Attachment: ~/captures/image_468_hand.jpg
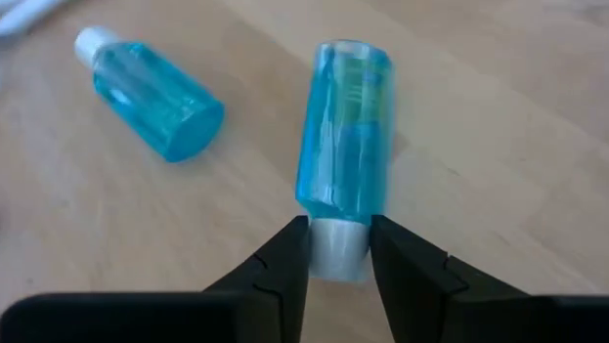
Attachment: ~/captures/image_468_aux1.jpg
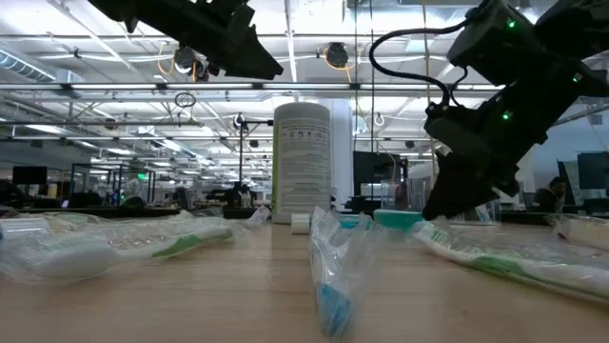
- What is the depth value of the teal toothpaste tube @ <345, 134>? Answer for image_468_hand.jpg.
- Close to 10.9 cm.
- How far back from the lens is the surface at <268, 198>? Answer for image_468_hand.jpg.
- About 12.7 cm from the camera.
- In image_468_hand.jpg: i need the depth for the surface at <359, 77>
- 11.4 cm from the camera.
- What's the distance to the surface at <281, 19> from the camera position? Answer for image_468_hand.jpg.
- Looks like 15.3 cm.
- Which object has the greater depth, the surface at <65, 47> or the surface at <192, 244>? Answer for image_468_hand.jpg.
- The surface at <65, 47>, I'd say.
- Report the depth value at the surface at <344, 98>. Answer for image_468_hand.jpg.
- That's 11.2 cm.
